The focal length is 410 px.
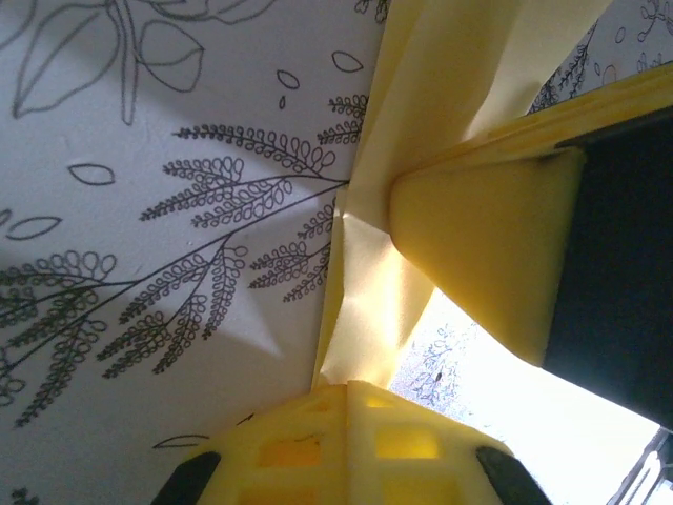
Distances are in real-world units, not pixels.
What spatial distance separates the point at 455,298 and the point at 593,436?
18.2cm

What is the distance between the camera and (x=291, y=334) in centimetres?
8.3

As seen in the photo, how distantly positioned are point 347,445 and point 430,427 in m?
0.015

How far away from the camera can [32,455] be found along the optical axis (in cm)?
6.0

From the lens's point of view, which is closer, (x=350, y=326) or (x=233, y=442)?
(x=233, y=442)

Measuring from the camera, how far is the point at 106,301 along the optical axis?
0.203ft

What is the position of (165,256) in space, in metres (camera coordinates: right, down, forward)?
(-0.028, 0.000, 0.065)

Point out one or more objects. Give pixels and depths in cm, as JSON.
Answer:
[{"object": "paper", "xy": [368, 306], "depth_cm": 9.2}]

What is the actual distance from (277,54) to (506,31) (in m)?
0.060

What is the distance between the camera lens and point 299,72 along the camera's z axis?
7.2 cm

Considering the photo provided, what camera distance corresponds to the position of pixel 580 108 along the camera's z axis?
2.93 inches

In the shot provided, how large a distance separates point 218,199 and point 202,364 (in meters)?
0.030

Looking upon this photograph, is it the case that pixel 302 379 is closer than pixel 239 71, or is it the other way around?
pixel 239 71

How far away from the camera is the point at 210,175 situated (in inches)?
2.63

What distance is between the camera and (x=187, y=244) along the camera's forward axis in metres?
0.067

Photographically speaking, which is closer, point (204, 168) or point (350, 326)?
point (204, 168)

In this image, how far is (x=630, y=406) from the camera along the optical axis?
6.2cm

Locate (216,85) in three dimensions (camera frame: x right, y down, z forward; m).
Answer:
(-0.020, -0.026, 0.064)
